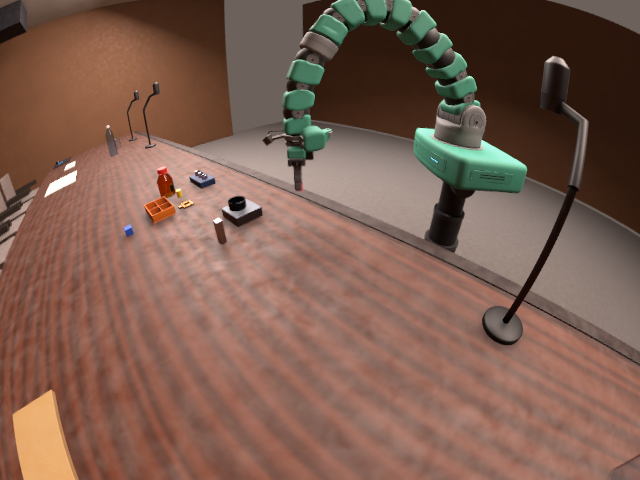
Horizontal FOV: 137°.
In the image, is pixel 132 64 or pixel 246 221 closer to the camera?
pixel 246 221

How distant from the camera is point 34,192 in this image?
2.038m

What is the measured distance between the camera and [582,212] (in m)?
2.559

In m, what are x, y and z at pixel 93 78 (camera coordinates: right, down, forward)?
(-3.609, -2.573, 2.604)

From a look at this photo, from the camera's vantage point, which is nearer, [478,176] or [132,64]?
[478,176]

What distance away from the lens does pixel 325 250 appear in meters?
0.679

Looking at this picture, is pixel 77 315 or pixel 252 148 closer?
pixel 77 315

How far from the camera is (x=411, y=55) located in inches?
154.10

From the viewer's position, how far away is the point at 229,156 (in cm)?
388.4

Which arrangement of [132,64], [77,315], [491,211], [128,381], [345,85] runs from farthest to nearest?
[345,85]
[132,64]
[491,211]
[77,315]
[128,381]

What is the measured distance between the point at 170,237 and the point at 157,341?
38.7 centimetres

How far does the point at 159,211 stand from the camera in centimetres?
85.6

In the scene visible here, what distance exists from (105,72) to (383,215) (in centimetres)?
474.3

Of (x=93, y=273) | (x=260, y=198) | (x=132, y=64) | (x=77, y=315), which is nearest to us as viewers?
(x=77, y=315)

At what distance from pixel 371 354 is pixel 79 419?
567mm

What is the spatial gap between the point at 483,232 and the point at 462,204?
1588 mm

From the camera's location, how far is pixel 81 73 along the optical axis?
7.871 ft

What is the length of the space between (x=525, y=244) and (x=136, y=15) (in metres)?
6.227

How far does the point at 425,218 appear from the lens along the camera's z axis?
2.295m

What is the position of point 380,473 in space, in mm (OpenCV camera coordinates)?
(83, 322, 263)

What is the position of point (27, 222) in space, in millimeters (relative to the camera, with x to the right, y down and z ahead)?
(-1700, -102, 877)

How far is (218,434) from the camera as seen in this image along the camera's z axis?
1.008 feet

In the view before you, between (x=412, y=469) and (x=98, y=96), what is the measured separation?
17.137 ft
